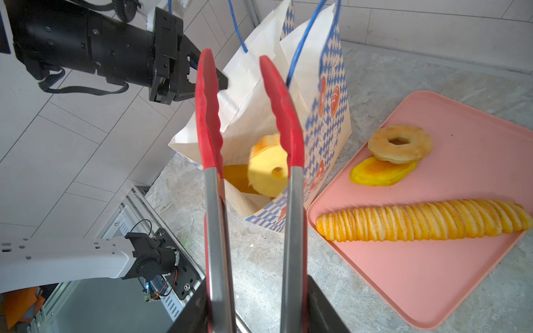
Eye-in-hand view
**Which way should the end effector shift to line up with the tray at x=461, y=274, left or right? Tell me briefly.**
right

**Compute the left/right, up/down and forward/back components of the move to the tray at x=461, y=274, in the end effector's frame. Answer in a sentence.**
You'd move 33.9 cm to the right, 18.6 cm down and 15.2 cm forward.

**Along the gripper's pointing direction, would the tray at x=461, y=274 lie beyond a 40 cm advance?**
No.

